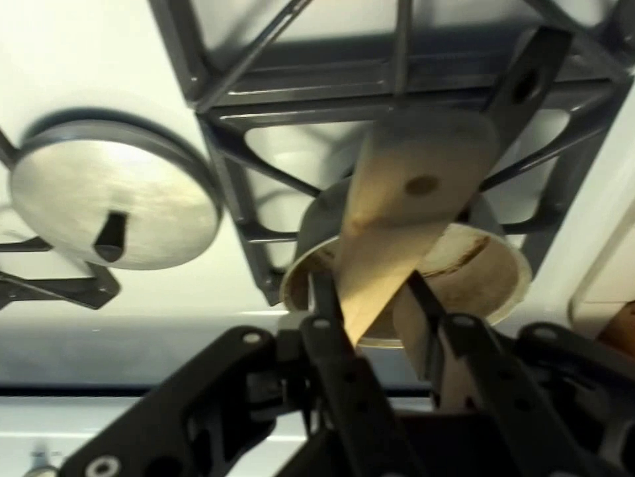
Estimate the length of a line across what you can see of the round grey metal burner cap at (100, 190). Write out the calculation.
Real size ≈ 15.4 cm
Edge pixels: (12, 170), (219, 219)
Size in pixels = √((219 - 12)² + (219 - 170)²) = 213 px
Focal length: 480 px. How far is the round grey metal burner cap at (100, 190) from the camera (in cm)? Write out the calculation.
Distance from the camera = focal length · real size / size in pixels = 480 · 15.4 / 213 = 34.7 cm
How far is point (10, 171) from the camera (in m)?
0.355
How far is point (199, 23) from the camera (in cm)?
29.2
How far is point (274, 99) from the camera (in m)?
0.311
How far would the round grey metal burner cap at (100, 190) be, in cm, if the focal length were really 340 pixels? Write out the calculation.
Distance from the camera = focal length · real size / size in pixels = 340 · 15.4 / 213 = 24.6 cm
